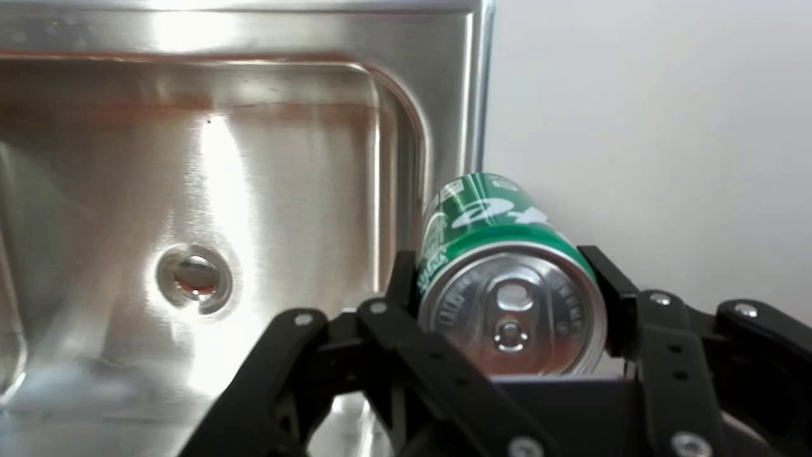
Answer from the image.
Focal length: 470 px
Would the drain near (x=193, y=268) be in the half of this photo touching the neighbouring image if the neighbour went on the right?
(A) yes
(B) no
=> B
Which edge of the photo, left or right, is the drain nearer to?
(A) left
(B) right
=> A
